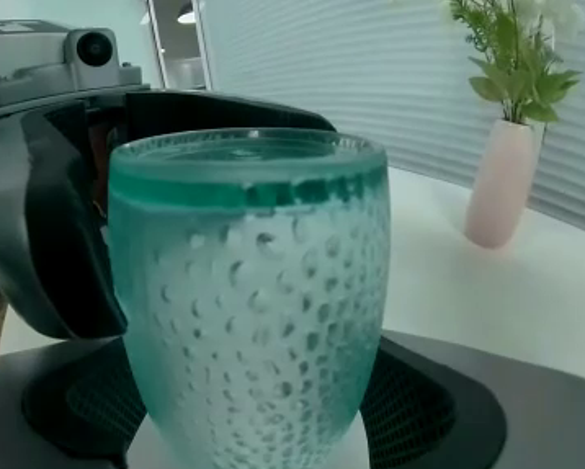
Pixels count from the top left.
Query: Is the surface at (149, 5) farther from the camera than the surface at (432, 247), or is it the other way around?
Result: The surface at (149, 5).
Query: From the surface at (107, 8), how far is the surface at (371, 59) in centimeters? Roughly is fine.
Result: 181 cm.
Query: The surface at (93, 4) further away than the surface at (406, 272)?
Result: Yes.
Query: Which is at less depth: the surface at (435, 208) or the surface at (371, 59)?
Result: The surface at (435, 208).
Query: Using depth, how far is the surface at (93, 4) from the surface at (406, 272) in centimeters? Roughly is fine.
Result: 212 cm.
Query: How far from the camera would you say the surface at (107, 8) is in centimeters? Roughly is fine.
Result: 91 cm.
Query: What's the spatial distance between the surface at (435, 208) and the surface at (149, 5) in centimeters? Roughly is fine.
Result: 204 cm.
